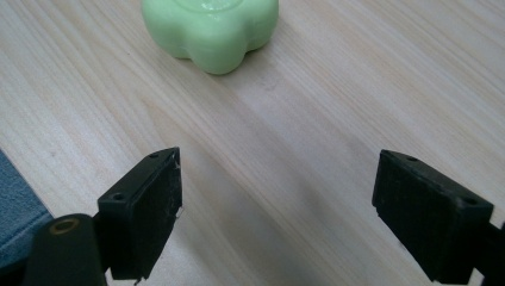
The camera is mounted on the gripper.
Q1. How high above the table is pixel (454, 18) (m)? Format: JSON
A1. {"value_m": 0.000}

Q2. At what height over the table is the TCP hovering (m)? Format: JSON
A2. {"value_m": 0.022}

